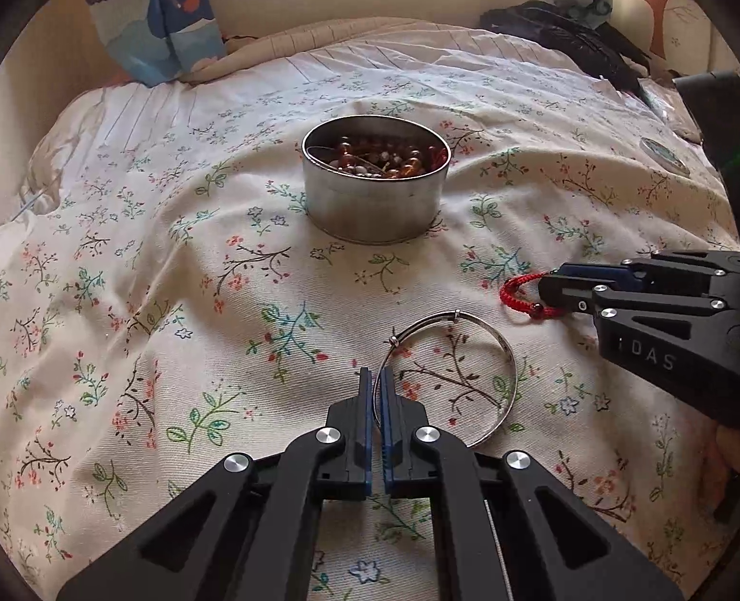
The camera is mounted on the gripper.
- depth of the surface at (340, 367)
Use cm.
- Its depth is about 12.9 cm.
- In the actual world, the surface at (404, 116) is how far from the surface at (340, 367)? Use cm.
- Somewhere around 24.2 cm.
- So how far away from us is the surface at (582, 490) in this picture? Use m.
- I'd estimate 0.077 m.
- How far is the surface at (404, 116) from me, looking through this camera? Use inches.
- It's roughly 9.6 in from the lens.
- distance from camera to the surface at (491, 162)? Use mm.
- Roughly 202 mm from the viewpoint.
